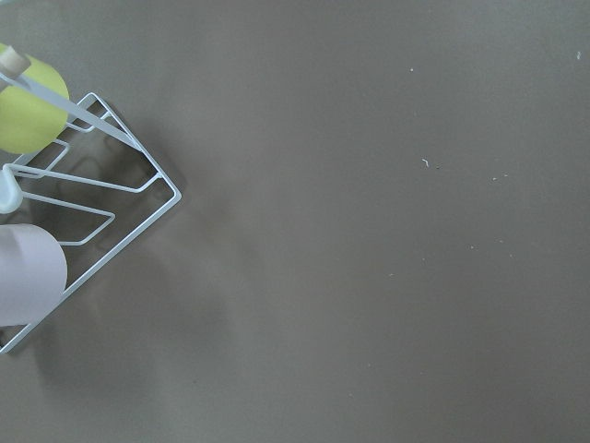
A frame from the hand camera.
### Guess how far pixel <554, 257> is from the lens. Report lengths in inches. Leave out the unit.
14.6

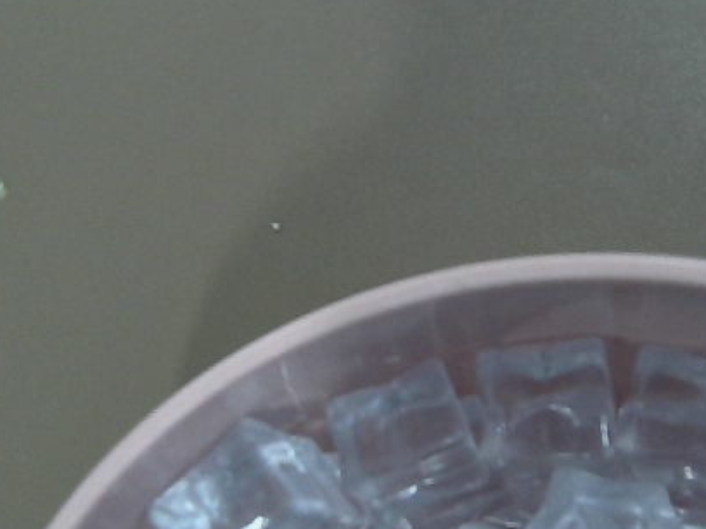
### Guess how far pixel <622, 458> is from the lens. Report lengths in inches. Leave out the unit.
6.5

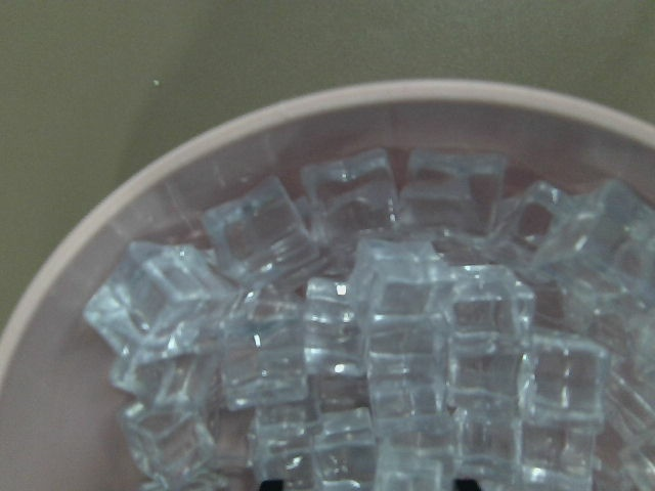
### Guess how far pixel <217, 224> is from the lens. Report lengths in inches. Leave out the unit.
5.3

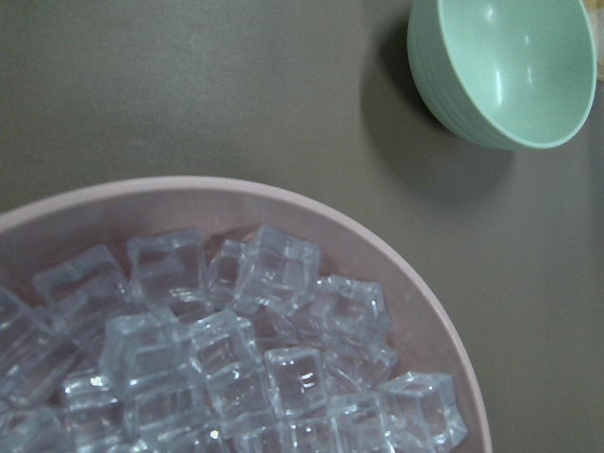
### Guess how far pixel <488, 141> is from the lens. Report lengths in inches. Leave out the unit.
9.8

